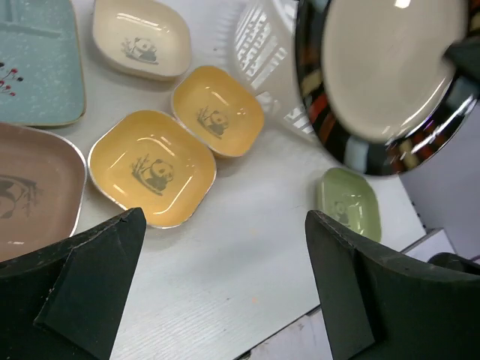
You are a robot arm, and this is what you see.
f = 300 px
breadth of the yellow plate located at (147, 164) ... 14.3 cm.
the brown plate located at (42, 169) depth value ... 33.7 cm.
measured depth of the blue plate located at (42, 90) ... 36.3 cm.
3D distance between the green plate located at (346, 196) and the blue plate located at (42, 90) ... 52.4 cm.
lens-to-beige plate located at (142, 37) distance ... 47.1 cm.
